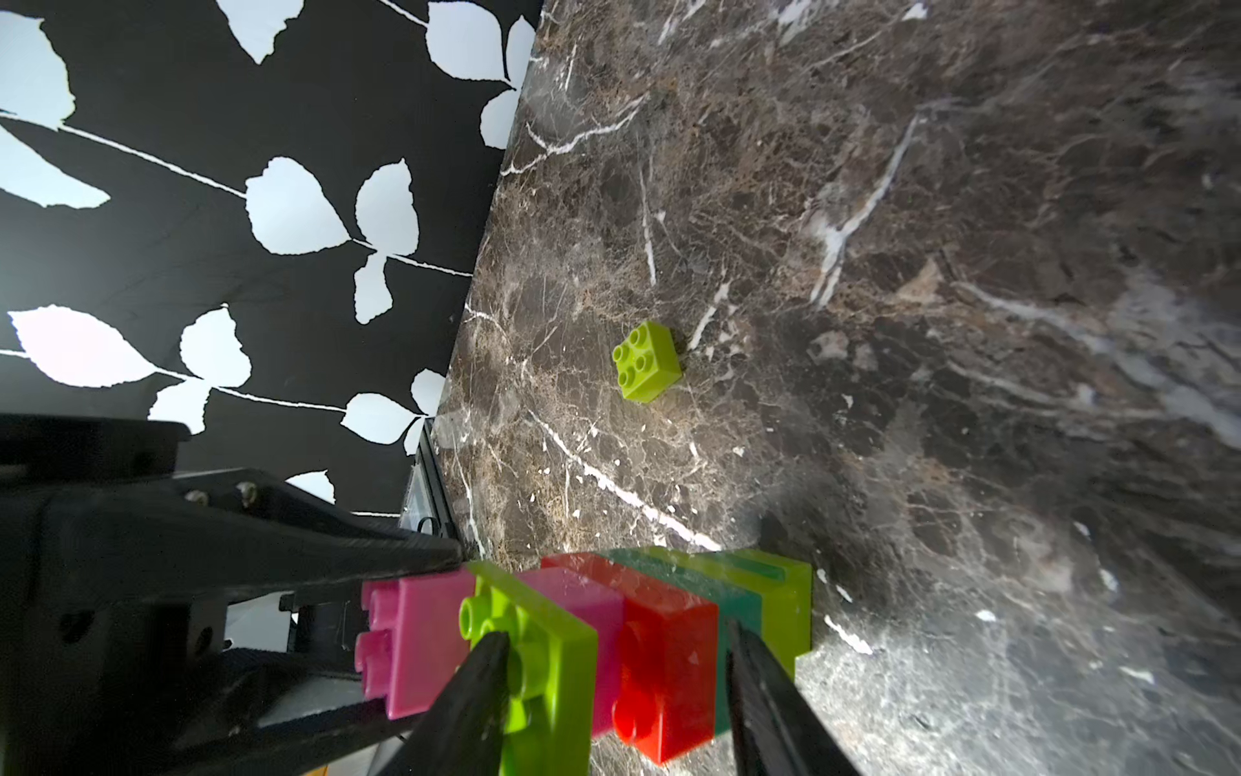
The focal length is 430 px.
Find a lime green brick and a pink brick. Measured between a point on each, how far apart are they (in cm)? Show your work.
Lime green brick: at (644, 357), depth ~ 23.7 cm
Pink brick: at (411, 650), depth ~ 11.5 cm
Gap across the image ~ 10.9 cm
Depth gap = 23.7 - 11.5 = 12.2 cm
Straight-line distance = sqrt(gap across the image**2 + depth gap**2) = sqrt(10.9**2 + 12.2**2) = 16.4 cm
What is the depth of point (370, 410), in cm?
63.6
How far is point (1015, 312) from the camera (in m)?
0.133
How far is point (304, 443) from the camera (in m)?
0.613
